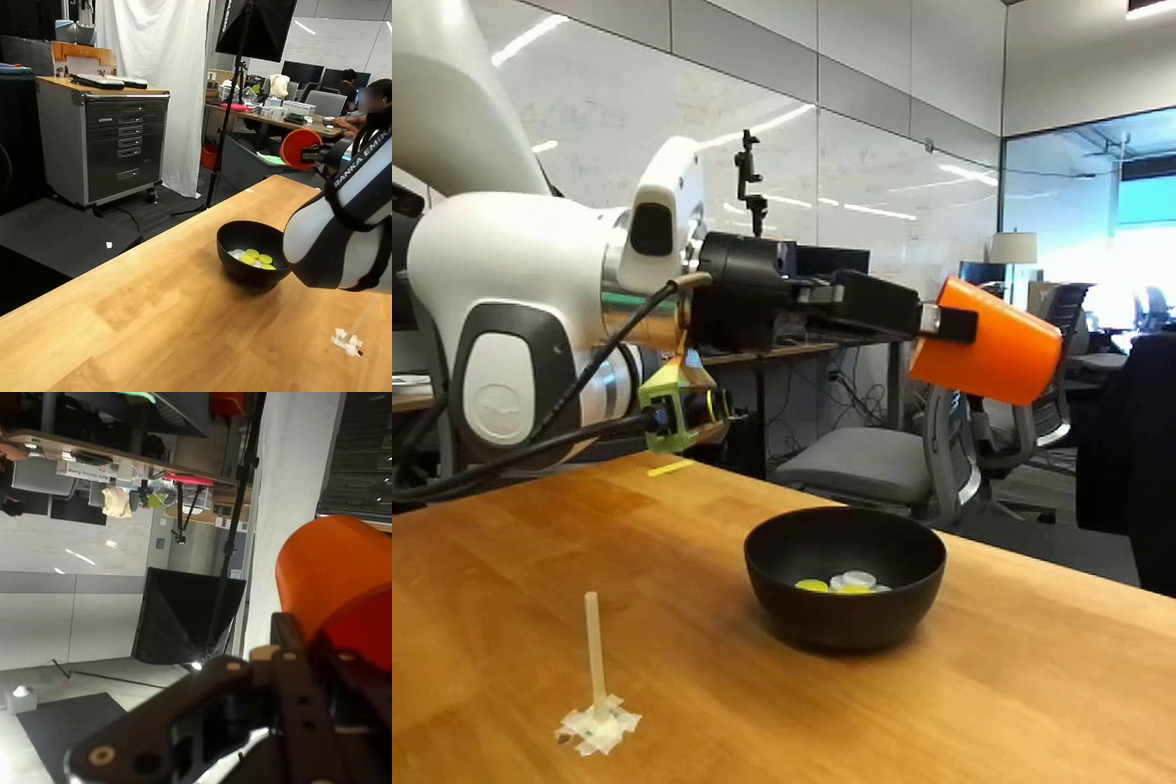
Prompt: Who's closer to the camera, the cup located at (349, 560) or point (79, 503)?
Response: cup located at (349, 560)

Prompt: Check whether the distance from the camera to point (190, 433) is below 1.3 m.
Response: no

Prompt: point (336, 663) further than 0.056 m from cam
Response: yes

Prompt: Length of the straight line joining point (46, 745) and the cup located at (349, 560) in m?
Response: 4.3

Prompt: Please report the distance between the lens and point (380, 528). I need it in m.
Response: 1.5

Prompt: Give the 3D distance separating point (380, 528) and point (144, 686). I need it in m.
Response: 4.1

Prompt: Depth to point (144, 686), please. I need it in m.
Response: 5.1

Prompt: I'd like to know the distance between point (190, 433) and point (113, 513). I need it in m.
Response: 1.1

